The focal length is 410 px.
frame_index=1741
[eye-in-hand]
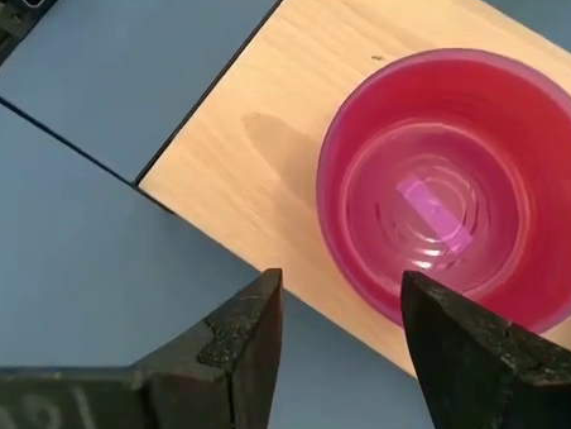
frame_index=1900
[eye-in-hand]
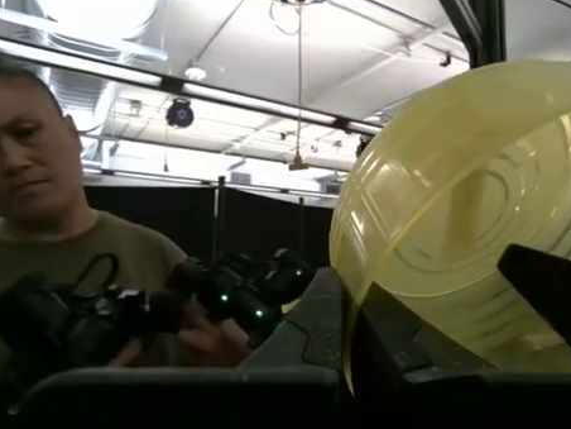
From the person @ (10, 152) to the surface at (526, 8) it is 3.189 m.
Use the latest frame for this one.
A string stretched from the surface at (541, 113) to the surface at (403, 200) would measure 0.035 m.
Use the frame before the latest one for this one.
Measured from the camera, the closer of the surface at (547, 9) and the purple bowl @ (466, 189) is the purple bowl @ (466, 189).
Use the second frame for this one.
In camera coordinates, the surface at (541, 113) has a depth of 0.086 m.
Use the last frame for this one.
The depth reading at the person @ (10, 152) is 0.559 m.
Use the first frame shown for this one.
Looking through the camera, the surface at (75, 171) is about 0.266 m away.
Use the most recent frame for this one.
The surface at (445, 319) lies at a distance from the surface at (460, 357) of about 0.102 m.
